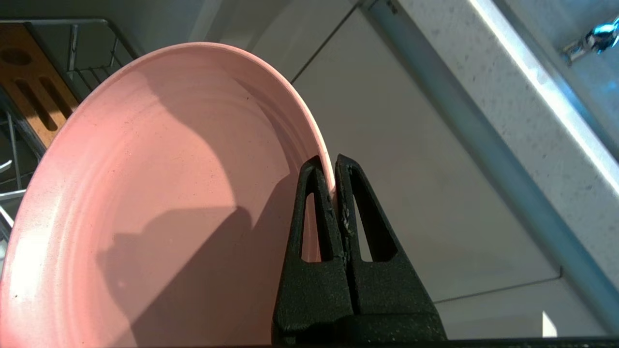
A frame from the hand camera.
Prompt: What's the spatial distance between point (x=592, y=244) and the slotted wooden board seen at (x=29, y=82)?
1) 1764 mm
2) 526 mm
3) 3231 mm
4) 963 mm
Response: 2

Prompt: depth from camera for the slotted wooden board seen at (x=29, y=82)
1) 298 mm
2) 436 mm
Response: 1

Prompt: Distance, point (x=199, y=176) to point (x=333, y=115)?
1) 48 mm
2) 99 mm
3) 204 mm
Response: 3

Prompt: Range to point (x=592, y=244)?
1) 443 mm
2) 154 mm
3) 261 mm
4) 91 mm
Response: 3

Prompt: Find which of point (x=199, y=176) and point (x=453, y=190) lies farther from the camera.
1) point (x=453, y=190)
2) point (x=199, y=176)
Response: 1

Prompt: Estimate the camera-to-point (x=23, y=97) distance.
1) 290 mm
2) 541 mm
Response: 1

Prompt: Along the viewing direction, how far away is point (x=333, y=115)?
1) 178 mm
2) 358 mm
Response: 2

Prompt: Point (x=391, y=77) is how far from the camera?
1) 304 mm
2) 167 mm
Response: 1

